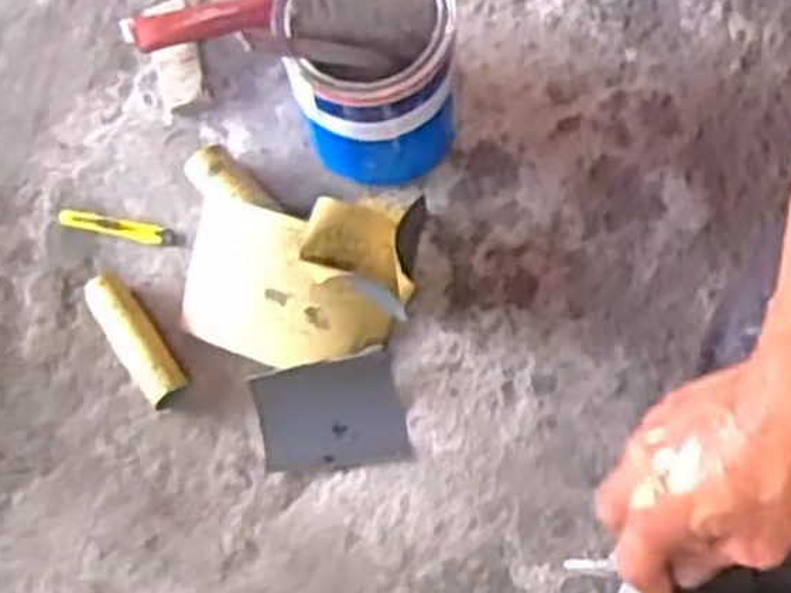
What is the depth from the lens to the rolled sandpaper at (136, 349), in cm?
119.8
